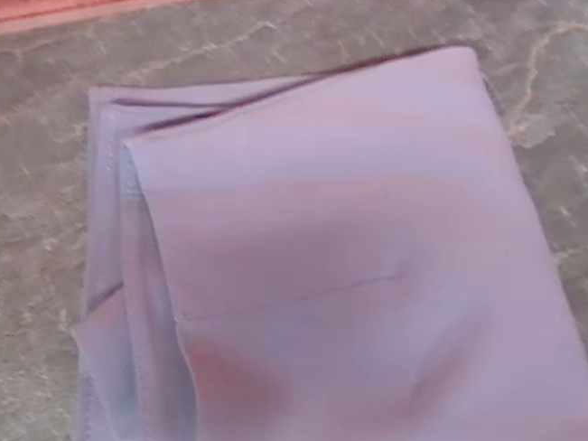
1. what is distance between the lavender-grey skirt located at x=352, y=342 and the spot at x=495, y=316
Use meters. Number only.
0.058
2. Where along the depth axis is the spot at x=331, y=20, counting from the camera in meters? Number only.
0.376
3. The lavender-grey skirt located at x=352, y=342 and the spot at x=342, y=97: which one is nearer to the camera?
lavender-grey skirt located at x=352, y=342
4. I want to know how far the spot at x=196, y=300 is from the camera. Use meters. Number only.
0.243
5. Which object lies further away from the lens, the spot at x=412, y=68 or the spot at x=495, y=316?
spot at x=412, y=68
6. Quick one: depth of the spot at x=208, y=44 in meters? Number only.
0.361
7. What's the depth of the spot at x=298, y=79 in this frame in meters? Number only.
0.349
